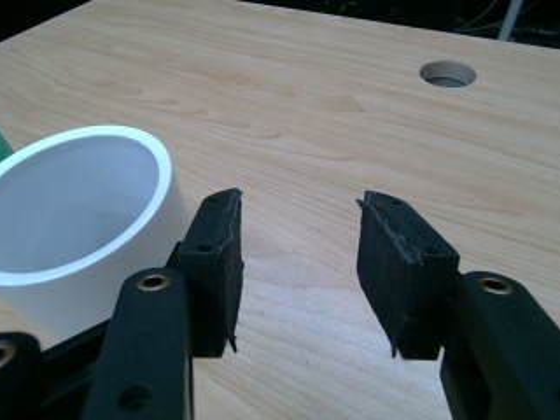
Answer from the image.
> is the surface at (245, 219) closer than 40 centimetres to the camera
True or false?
true
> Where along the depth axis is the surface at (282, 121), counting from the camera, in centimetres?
Depth: 32.5 centimetres.
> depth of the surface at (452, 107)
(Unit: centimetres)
It's 31.8 centimetres away.
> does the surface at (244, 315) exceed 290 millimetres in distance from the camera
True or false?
false
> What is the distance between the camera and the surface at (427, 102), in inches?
Looks like 12.8 inches.
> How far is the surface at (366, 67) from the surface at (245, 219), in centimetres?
Around 21.9 centimetres, point to point.
